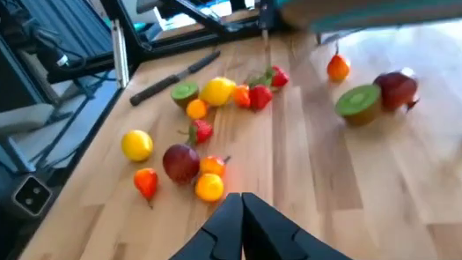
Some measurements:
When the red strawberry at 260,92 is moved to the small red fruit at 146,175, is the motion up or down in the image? down
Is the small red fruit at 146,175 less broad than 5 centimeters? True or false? True.
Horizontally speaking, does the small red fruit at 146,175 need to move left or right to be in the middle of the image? right
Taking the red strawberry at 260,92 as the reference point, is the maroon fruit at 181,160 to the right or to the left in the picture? left
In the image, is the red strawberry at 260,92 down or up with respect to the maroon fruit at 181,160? up
